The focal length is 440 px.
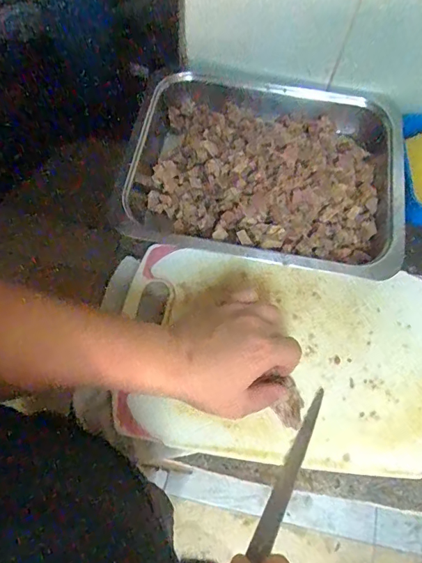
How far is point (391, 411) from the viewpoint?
46.3cm

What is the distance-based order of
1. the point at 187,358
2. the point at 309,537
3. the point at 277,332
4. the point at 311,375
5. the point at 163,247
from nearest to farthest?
the point at 187,358, the point at 277,332, the point at 311,375, the point at 163,247, the point at 309,537

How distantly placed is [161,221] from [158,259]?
0.187 feet

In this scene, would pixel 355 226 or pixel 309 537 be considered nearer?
pixel 355 226

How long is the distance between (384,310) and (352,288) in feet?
0.144

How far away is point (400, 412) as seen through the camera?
18.24 inches

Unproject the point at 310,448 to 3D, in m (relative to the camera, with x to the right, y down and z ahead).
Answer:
(0.099, 0.167, 0.439)

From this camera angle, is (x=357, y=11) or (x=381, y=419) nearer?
(x=381, y=419)

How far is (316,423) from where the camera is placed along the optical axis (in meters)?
0.452

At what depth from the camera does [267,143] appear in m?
0.512

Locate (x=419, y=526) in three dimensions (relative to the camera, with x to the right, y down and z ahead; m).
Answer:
(0.583, 0.685, 1.228)

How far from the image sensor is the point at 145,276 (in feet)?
1.682

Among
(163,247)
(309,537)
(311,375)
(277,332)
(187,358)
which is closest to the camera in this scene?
(187,358)

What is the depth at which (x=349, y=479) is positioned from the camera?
17.50 inches

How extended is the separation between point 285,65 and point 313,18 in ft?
0.213

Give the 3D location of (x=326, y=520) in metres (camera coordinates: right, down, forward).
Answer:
(0.320, 0.663, 1.217)

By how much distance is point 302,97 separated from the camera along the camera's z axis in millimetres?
590

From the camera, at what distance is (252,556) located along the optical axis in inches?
14.94

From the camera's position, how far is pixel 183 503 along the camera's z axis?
1.196m

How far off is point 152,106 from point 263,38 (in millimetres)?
161

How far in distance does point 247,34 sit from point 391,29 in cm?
17.3

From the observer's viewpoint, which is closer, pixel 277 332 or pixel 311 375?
pixel 277 332

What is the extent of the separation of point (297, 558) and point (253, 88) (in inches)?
46.85
